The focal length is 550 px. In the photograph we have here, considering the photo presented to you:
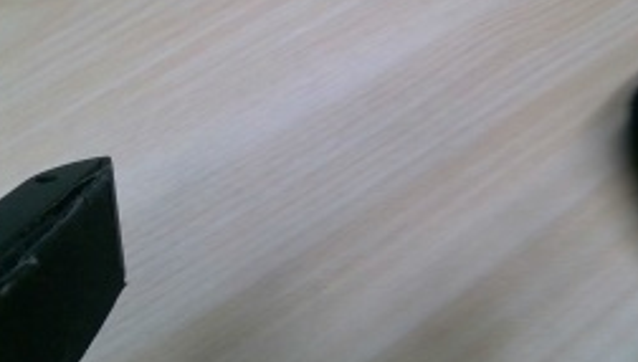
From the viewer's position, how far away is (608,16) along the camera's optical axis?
16.2cm

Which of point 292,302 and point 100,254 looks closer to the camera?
point 100,254

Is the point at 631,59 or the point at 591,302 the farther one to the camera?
the point at 631,59

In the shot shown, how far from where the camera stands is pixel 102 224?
0.273 feet

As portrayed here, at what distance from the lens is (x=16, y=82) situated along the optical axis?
14.9 centimetres

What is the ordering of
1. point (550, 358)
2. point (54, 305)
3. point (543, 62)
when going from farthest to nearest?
point (543, 62) > point (550, 358) > point (54, 305)

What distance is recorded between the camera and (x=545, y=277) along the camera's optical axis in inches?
5.21

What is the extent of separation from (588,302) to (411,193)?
4.9 cm

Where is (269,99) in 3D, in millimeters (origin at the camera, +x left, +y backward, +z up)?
(13, -149, 22)

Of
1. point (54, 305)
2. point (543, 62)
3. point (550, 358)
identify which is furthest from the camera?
point (543, 62)

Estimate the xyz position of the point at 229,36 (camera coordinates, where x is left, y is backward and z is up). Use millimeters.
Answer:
(26, -156, 41)

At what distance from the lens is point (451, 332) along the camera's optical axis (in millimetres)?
127

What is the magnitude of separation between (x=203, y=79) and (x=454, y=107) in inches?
2.72

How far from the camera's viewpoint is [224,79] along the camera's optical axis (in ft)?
0.495

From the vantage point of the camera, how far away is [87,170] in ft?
0.270

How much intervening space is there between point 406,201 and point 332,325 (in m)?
0.036

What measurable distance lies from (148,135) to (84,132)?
1.6cm

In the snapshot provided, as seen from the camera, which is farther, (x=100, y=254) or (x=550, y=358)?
(x=550, y=358)

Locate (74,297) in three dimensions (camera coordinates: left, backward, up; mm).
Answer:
(34, -78, -16)

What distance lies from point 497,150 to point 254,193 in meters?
0.065

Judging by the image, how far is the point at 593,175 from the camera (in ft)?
0.468

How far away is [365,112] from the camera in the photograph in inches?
5.83
